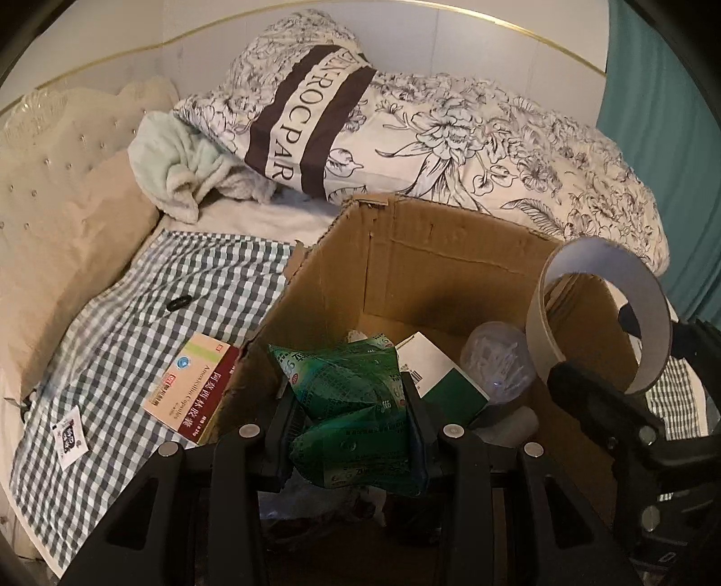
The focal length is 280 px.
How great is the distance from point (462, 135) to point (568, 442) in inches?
16.53

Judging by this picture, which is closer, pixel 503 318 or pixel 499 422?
pixel 499 422

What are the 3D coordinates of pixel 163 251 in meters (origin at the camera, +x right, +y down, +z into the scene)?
(-0.311, -0.097, 0.383)

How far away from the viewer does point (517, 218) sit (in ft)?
1.153

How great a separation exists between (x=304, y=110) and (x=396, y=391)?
15.57 inches

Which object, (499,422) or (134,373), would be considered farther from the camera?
(134,373)

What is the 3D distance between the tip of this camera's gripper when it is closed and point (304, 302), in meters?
0.053

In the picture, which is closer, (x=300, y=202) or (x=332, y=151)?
(x=332, y=151)

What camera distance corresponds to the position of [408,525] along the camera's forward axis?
145 mm

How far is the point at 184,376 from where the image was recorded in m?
0.231

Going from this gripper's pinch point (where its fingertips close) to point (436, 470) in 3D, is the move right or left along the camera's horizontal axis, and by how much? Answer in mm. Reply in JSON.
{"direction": "right", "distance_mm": 24}

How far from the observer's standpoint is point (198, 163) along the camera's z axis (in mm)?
425

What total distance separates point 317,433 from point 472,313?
23.5cm

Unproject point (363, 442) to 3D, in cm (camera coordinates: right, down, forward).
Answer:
(0.5, 4.3, 8.3)

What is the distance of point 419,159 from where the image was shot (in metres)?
0.334

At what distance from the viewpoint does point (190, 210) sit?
0.446 metres

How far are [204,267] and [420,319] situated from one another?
0.997ft

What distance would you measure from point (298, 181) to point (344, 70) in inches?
8.37

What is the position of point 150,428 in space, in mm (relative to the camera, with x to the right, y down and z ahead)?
(-201, 120, 210)

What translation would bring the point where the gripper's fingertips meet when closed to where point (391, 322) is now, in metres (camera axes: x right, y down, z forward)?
(0.048, -0.020, 0.179)

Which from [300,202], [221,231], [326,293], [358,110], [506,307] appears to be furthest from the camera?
[300,202]

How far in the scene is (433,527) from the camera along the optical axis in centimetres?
13.8

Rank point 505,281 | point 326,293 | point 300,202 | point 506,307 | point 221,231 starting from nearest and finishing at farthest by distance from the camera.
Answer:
point 326,293, point 505,281, point 506,307, point 221,231, point 300,202

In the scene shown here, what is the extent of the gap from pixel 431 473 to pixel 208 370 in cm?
23.5

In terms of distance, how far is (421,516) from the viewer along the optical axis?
14.6 cm

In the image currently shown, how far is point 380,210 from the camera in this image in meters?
0.216

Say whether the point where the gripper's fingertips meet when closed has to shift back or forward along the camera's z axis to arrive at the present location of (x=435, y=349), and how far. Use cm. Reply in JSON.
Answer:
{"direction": "forward", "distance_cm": 6.4}
